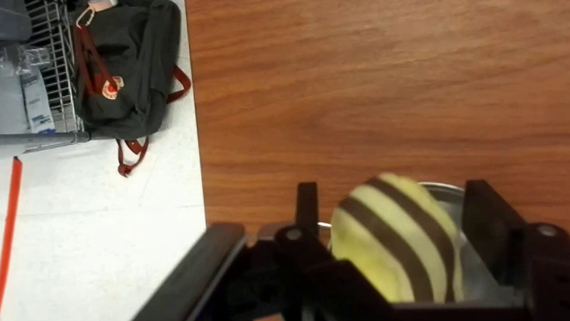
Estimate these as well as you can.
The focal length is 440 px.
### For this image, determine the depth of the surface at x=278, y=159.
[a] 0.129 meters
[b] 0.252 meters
b

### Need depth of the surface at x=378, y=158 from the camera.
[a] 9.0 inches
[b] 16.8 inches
a

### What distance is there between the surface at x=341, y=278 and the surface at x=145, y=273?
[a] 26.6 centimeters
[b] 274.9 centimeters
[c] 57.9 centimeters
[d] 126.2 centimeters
d

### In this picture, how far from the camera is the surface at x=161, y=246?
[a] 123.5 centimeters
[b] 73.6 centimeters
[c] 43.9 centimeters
a

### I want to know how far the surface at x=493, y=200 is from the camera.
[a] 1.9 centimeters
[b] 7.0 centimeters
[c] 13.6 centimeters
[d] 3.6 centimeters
c

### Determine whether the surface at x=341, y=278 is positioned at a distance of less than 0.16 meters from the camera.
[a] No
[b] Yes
b

